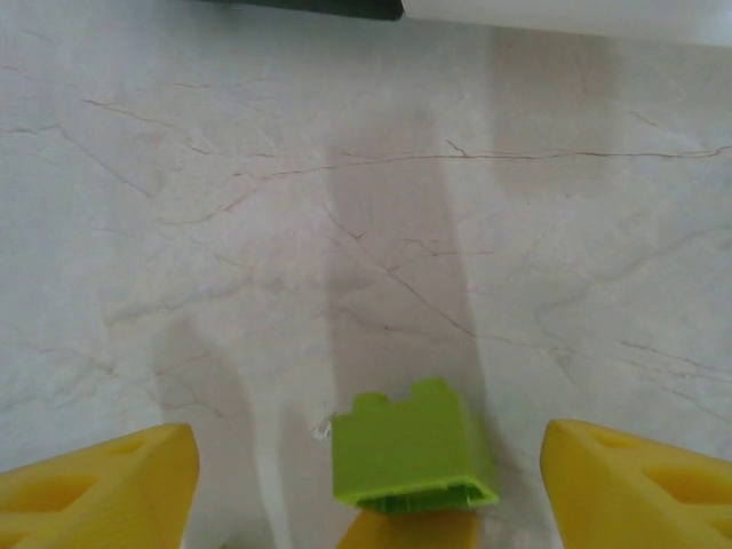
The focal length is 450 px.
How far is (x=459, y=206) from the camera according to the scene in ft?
0.420

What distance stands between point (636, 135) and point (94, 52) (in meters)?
0.196

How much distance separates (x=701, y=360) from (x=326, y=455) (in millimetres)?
104

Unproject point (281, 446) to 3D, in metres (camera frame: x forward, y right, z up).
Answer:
(0.143, -0.025, -0.054)

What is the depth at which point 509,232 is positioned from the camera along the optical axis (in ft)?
0.404

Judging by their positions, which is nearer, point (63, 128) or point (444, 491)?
point (444, 491)

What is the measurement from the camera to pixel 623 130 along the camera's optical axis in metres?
0.115

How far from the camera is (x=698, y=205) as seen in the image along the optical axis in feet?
0.356

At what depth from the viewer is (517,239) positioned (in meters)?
0.122

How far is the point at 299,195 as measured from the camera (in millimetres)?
145

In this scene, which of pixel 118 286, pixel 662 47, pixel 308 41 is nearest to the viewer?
pixel 662 47

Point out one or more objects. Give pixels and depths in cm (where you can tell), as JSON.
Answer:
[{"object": "green brick", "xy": [412, 446], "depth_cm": 9.8}, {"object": "yellow brick", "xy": [412, 533]}]

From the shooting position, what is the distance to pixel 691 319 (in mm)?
108

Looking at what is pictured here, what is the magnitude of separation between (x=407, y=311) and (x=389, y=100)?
64 millimetres

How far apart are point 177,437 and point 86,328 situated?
114mm

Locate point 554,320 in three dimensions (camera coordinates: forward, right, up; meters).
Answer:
(0.118, 0.051, -0.012)

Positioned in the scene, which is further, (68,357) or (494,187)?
(68,357)

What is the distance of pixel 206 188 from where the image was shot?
157mm
